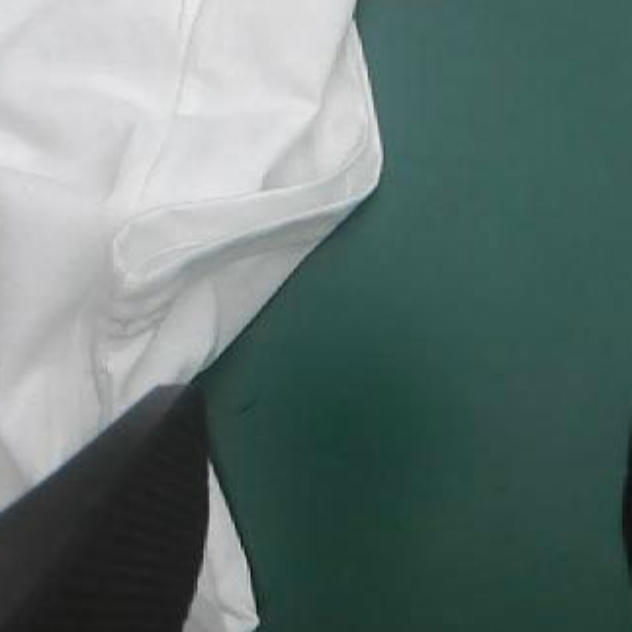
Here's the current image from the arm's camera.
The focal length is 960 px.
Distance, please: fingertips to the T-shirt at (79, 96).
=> 0.233 m.
